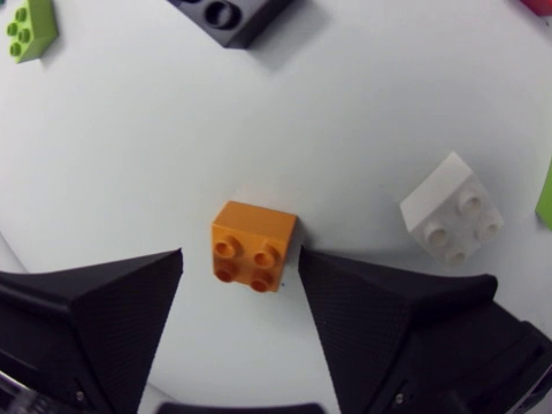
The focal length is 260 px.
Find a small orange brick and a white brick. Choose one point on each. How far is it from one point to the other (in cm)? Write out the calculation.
Small orange brick: at (253, 244), depth ≈ 9.9 cm
White brick: at (453, 212), depth ≈ 6.4 cm
Gap across the image ≈ 6.7 cm
Depth gap = 9.9 - 6.4 = 3.5 cm
Straight-line distance = sqrt(gap across the image^2 + depth gap^2) = sqrt(6.7^2 + 3.5^2) = 7.6 cm
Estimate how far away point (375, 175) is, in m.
0.089
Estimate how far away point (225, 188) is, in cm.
11.5
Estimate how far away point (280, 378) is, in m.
0.198
